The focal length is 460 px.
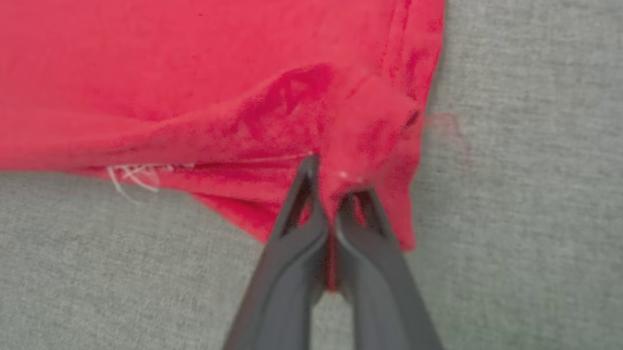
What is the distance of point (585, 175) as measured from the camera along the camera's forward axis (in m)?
0.13

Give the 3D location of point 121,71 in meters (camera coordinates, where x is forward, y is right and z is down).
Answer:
(0.170, -0.071, -0.039)

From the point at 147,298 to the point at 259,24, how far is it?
10.1 centimetres

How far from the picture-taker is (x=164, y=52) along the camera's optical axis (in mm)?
168

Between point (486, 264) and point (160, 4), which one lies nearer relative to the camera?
point (486, 264)

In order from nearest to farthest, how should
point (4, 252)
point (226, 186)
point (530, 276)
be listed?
point (530, 276)
point (226, 186)
point (4, 252)

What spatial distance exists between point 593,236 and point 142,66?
0.520 feet

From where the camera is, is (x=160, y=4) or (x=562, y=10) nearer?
(x=562, y=10)

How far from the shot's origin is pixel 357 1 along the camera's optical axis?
0.503 feet

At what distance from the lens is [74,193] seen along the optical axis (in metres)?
0.16

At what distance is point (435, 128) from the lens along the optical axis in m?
0.14

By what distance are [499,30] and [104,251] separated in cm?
15.0

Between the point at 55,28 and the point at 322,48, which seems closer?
the point at 322,48

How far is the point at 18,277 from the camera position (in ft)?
0.54

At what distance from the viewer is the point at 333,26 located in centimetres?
15.3

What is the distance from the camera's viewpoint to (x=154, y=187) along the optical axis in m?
0.16

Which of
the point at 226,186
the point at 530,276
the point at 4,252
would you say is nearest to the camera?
the point at 530,276

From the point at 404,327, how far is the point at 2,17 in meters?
0.21

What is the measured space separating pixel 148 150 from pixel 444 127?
0.313 ft

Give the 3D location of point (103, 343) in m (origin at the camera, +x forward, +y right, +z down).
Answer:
(0.153, -0.068, 0.055)

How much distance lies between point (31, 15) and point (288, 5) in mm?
112

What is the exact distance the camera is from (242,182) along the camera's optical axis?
5.65 inches

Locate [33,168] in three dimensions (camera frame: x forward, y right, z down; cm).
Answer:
(16.9, -10.2, -0.3)
